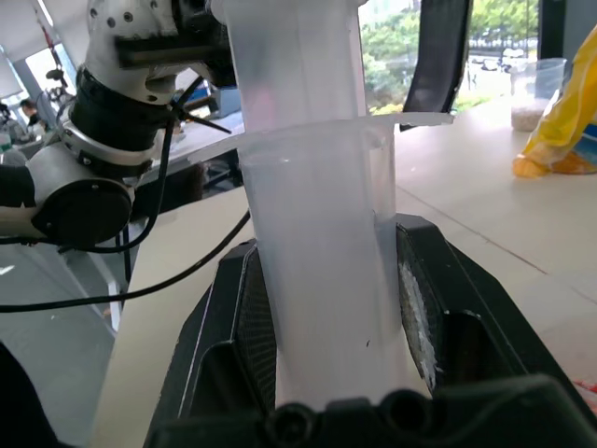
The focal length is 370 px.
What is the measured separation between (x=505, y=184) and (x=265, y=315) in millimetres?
455

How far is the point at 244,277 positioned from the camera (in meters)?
0.073

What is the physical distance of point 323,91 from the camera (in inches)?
2.95

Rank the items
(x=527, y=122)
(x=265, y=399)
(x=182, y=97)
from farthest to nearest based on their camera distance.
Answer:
(x=527, y=122)
(x=182, y=97)
(x=265, y=399)

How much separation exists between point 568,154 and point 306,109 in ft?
1.518

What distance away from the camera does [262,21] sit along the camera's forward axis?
7.4cm

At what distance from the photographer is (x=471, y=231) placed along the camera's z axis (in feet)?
1.216

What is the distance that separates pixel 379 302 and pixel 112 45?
0.731 ft

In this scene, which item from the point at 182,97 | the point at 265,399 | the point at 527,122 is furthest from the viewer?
the point at 527,122

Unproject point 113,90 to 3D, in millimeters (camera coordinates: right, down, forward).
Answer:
(-117, -86, 236)

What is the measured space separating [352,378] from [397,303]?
0.021m

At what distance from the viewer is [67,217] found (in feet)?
0.869

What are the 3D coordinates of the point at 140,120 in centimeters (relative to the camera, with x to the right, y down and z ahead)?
(-10.5, -7.0, 25.1)

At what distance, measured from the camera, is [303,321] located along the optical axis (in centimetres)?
8.3

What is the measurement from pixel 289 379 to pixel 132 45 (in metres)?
0.209

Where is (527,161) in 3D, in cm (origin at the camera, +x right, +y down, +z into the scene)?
(28.6, -7.5, 44.6)

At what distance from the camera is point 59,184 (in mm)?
253

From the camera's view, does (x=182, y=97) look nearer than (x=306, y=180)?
No

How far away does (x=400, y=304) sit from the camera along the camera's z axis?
85 mm

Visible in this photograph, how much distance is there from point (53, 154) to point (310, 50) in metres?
0.262

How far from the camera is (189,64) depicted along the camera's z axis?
0.226 meters

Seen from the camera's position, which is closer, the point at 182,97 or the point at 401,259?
the point at 401,259

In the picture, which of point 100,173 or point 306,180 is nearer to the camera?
point 306,180
